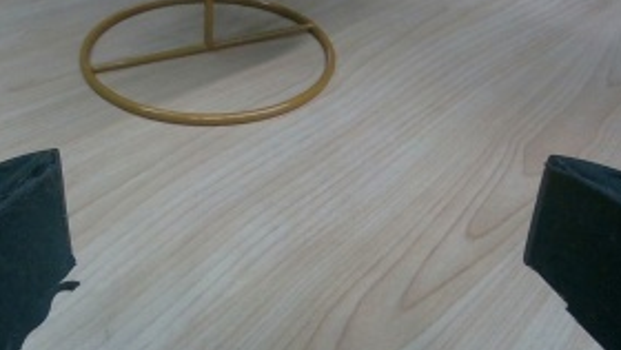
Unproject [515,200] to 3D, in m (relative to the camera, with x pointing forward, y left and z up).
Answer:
(0.232, -0.093, -0.011)

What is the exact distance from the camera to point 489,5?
0.405 meters

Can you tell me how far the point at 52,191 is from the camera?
0.078m

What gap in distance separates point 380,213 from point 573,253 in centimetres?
12.9

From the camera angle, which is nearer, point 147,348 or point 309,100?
point 147,348

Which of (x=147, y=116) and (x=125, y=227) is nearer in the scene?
(x=125, y=227)

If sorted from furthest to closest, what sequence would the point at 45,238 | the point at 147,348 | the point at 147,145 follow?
the point at 147,145 → the point at 147,348 → the point at 45,238

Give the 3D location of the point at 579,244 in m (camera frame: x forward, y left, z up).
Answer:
(0.085, -0.044, -0.011)

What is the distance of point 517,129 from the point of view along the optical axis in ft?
0.904

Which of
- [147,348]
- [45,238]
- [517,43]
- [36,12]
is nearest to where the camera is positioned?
[45,238]

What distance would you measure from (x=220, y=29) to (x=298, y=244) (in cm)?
19.1

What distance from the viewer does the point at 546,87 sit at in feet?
1.029

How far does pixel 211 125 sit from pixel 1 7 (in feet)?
0.689

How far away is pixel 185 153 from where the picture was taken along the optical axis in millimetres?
228

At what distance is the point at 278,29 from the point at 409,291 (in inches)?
8.20

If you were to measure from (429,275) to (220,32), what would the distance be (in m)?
0.217

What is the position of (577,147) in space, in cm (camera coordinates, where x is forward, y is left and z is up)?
(27.0, -13.9, 1.5)

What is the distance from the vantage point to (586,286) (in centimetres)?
8.5

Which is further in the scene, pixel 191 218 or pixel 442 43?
pixel 442 43

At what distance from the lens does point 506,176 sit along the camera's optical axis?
0.244m

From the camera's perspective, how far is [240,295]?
0.576 feet

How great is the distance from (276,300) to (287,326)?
0.036 ft

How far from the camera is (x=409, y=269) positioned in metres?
0.195
